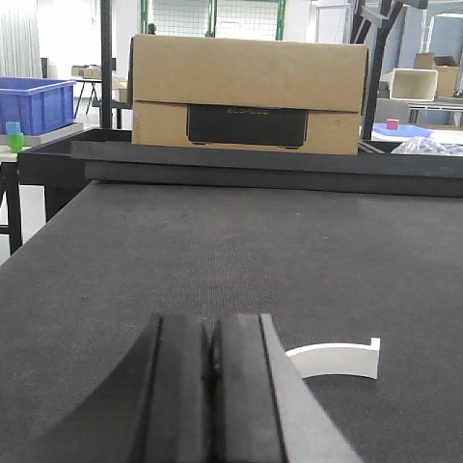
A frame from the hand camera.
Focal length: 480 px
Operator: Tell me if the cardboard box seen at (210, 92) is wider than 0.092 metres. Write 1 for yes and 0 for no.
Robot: 1
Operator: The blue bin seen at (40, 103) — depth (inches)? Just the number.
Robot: 59.9
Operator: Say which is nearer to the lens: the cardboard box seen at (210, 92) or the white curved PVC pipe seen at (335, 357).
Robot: white curved PVC pipe
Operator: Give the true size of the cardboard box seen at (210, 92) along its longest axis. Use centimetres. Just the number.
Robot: 45.8
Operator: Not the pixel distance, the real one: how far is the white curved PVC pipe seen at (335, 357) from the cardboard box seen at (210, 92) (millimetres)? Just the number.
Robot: 651
